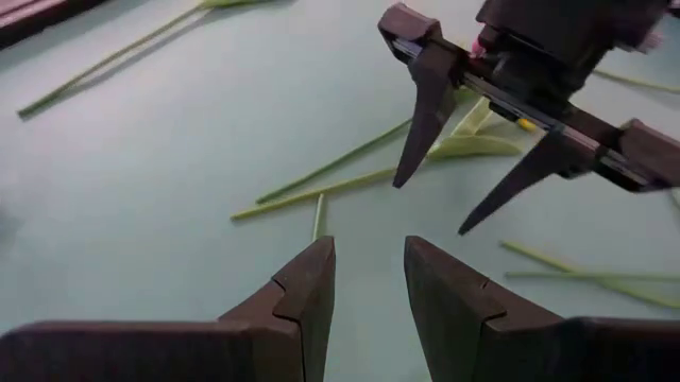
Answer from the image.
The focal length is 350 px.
Which is farther out, pixel 148,324 or pixel 384,155? Answer: Pixel 384,155.
How far back from the lens is pixel 564,18? Answer: Around 13.6cm.
How distant is pixel 117,299 from pixel 33,24? Answer: Around 23.8cm.
Is pixel 33,24 at a shallower depth than pixel 117,299? Yes or no? Answer: No.
Camera-to-pixel 594,120 range? Answer: Around 17.8cm.
Distance of pixel 564,88 from the lens? Answer: Around 17.5cm.
